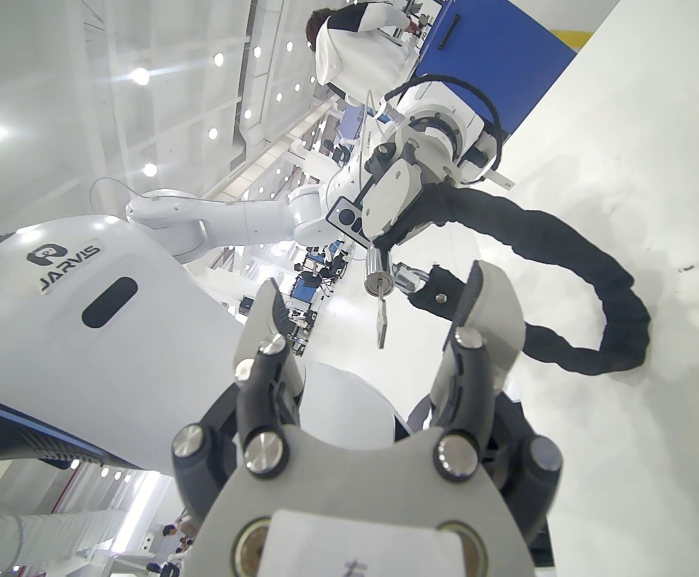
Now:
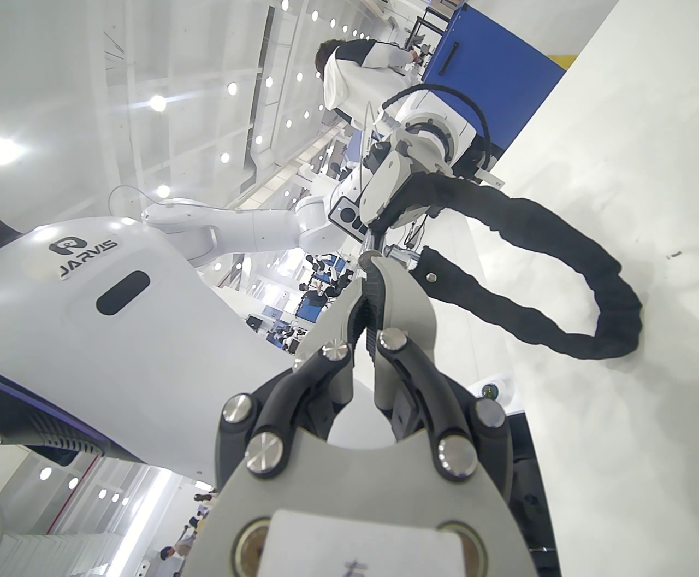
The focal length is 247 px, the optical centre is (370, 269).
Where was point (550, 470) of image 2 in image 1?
hidden
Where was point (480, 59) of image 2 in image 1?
[484, 33]
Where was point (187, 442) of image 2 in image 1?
hidden
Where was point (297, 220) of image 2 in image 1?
[291, 211]
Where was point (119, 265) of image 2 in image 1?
[103, 273]
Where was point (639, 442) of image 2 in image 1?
[640, 457]
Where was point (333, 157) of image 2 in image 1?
[326, 133]
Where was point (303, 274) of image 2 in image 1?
[297, 254]
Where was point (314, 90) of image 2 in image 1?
[305, 61]
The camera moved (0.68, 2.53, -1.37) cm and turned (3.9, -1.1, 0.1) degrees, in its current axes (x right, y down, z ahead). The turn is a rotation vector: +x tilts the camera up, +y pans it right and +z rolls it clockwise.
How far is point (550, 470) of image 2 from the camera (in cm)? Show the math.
In image 1: hidden, so can't triangulate
Depth ≈ 24.2 cm
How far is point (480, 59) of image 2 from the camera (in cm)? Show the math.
In image 1: (484, 33)
Lens distortion: small
Corrected for the turn = (484, 33) rotated by (-3.9, 1.1, -0.1) degrees = (482, 61)
Shift in x = 482 - 480 = 2 px, too small to triangulate
Depth ≈ 124.6 cm
